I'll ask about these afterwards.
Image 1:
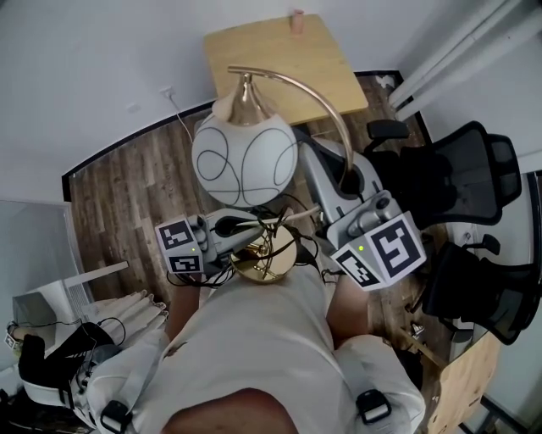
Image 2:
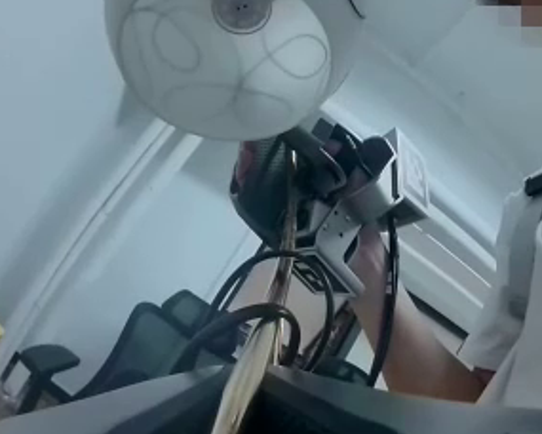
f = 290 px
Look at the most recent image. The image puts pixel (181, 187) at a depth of 1.52 m.
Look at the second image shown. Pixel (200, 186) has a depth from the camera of 1.56 m.
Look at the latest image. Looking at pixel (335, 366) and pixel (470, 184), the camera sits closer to pixel (335, 366).
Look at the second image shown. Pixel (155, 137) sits 1.40 m from the camera.
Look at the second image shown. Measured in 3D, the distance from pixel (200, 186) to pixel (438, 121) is 1.92 m.
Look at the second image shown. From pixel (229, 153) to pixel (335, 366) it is 1.34 m.
